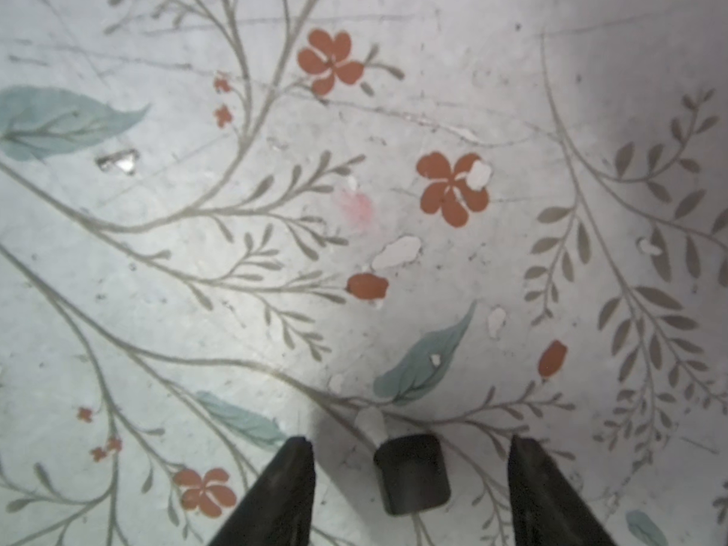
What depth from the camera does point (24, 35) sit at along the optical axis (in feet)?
0.280

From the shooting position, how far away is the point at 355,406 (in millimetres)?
105

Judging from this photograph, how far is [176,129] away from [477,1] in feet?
0.224

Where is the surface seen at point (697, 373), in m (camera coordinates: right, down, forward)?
(0.087, 0.024, 0.097)

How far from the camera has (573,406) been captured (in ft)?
0.334

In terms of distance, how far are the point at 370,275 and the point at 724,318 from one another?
0.294 feet

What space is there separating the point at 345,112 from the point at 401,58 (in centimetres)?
1.6

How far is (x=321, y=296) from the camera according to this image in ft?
0.320

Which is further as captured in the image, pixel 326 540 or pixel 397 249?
pixel 326 540

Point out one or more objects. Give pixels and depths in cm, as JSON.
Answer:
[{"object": "floral-patterned table", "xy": [152, 257], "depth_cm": 9.7}, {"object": "small black plastic cap", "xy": [411, 473], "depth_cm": 10.1}]

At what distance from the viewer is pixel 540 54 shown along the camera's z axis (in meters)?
0.079

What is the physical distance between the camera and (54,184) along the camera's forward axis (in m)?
0.094

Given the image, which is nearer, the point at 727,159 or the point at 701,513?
the point at 727,159

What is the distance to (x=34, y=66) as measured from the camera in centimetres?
8.7

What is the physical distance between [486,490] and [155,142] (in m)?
0.114

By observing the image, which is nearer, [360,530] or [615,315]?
[615,315]

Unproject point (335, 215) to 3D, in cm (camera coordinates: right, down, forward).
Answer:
(-0.6, -1.2, 9.2)

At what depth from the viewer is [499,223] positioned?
3.52 inches
